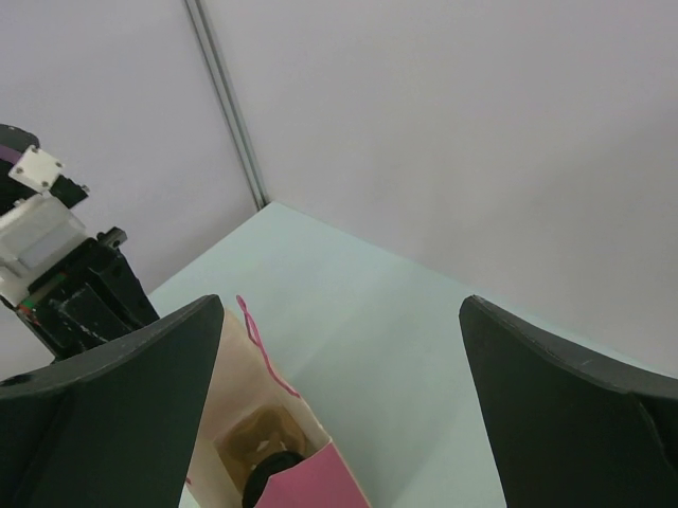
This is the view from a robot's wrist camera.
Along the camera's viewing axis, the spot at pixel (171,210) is 90 cm out.
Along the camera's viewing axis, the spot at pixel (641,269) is 53 cm out.
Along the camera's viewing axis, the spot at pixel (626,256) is 53 cm out.
